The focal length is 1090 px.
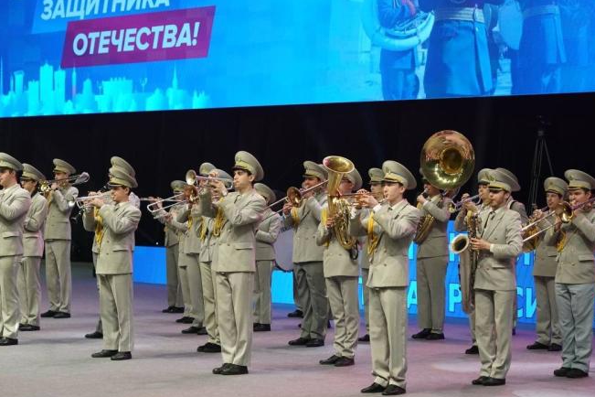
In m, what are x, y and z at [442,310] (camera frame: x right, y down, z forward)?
(1.41, 1.09, 10.68)

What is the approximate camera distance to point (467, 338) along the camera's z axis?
10608mm

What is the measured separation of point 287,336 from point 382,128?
468 cm

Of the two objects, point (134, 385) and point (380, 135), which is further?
point (380, 135)

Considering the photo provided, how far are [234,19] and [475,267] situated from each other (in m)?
6.79

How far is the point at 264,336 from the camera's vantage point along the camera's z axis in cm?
1060

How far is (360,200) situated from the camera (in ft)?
24.5

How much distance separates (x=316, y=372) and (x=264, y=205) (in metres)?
1.33

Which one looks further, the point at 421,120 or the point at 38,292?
the point at 421,120

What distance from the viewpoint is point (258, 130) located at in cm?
1590

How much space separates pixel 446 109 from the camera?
13768mm

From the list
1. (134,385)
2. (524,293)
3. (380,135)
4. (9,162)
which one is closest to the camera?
(134,385)

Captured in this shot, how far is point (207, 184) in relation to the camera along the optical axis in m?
8.32

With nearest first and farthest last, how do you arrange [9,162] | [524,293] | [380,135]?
[9,162] → [524,293] → [380,135]

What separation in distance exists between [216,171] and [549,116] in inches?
210

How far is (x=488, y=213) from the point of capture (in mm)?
7994

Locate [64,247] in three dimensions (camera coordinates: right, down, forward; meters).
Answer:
(-2.57, 0.54, 12.01)

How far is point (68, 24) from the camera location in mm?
15530

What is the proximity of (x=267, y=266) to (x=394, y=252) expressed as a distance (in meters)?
4.17

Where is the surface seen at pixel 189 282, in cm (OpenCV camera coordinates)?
(-111, 86, 1124)

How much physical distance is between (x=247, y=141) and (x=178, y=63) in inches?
81.1

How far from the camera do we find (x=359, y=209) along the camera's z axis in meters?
7.73

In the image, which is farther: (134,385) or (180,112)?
(180,112)
